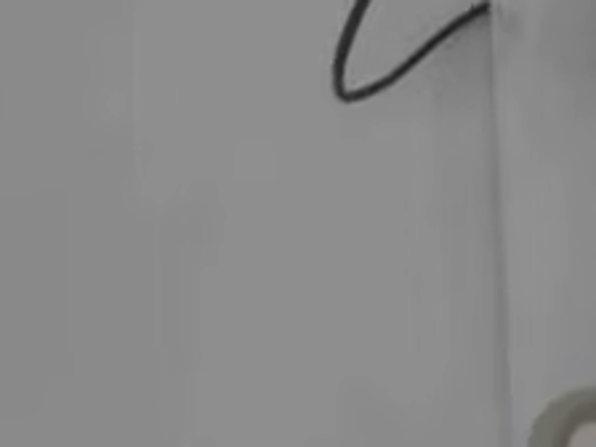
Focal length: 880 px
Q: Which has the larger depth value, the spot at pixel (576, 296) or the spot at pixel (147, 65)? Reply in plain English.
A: Depth comparison of the spot at pixel (576, 296) and the spot at pixel (147, 65): the farther is the spot at pixel (147, 65).
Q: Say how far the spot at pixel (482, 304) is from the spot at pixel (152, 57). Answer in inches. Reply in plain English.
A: Measured in 3D, the distance from the spot at pixel (482, 304) to the spot at pixel (152, 57) is 10.7 inches.
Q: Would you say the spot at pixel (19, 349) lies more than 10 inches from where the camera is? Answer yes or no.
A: yes
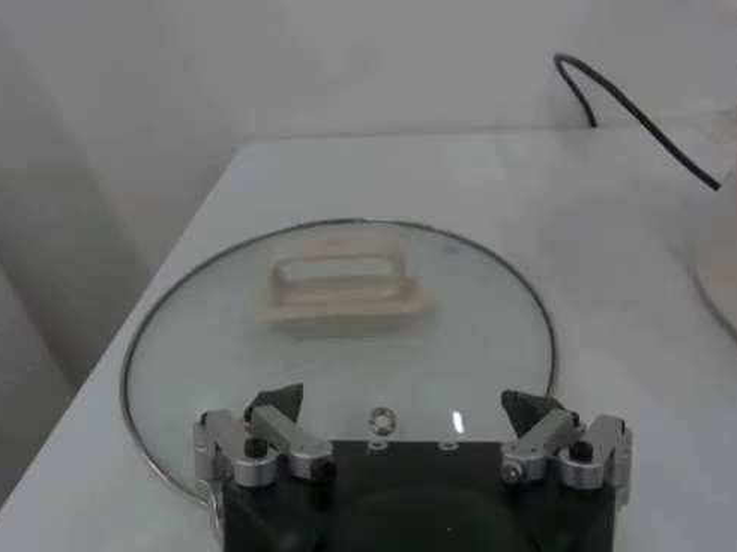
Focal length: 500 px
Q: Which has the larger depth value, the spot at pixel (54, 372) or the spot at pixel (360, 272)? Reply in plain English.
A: Depth comparison of the spot at pixel (54, 372) and the spot at pixel (360, 272): the farther is the spot at pixel (54, 372).
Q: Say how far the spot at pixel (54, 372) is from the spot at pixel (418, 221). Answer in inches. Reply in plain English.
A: Measured in 3D, the distance from the spot at pixel (54, 372) to the spot at pixel (418, 221) is 21.1 inches.
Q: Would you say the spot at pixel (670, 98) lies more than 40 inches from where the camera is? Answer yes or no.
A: no
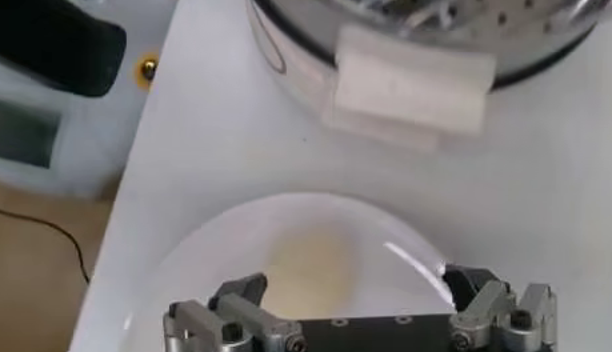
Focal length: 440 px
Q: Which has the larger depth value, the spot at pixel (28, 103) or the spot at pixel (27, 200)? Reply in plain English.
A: Depth comparison of the spot at pixel (28, 103) and the spot at pixel (27, 200): the farther is the spot at pixel (27, 200).
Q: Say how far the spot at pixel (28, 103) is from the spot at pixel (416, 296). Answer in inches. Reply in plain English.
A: Measured in 3D, the distance from the spot at pixel (28, 103) to the spot at pixel (416, 296) is 35.0 inches.
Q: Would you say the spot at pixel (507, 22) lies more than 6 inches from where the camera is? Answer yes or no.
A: yes
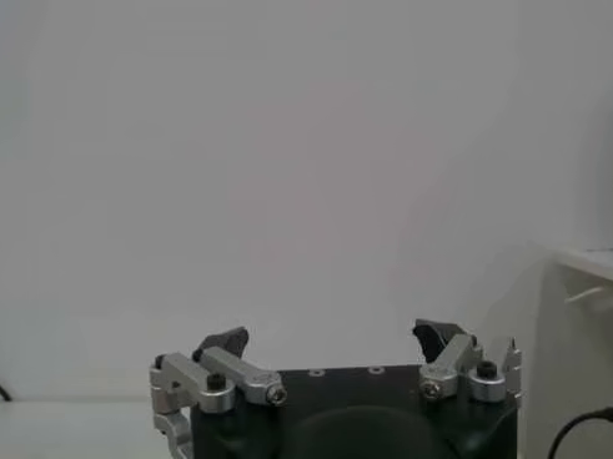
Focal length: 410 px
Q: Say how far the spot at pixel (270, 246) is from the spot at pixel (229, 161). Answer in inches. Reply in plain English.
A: Measured in 3D, the distance from the spot at pixel (270, 246) to the spot at pixel (229, 161) is 5.4 inches.
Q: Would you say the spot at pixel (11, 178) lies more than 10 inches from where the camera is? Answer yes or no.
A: yes
